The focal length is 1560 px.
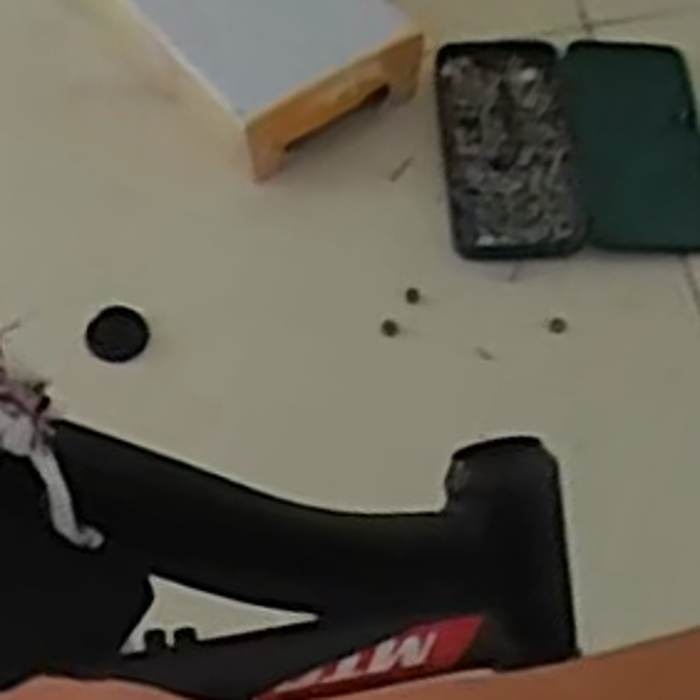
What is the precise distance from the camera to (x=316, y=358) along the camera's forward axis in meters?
1.375

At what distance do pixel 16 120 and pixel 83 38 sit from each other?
95mm

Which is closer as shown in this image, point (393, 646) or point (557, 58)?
point (393, 646)

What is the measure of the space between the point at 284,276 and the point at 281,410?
0.404 feet

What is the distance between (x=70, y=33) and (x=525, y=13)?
669 mm

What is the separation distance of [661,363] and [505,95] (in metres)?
0.316

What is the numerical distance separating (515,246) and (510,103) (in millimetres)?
161

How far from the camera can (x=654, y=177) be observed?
151.2 centimetres

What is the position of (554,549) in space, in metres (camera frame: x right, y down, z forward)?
(0.107, 0.105, 0.823)

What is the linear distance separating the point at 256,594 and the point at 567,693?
0.293 m

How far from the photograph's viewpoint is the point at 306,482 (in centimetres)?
136.3

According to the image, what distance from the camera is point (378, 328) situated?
139.9 cm

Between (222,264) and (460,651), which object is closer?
(460,651)

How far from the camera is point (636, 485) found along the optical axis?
1.320m

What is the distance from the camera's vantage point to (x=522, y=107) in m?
1.532

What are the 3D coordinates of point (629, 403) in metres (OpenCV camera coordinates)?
(0.239, 0.047, 1.365)

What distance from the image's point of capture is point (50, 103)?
1.449 meters

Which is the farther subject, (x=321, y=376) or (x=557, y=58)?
(x=557, y=58)

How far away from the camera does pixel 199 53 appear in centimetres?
166.6

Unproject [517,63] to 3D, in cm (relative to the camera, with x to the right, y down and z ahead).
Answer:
(15.7, -26.9, 153.0)

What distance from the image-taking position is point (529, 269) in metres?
1.444

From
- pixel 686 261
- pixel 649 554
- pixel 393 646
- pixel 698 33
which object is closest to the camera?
pixel 393 646

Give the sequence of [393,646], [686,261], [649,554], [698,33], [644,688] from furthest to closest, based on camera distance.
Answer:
1. [698,33]
2. [686,261]
3. [649,554]
4. [393,646]
5. [644,688]
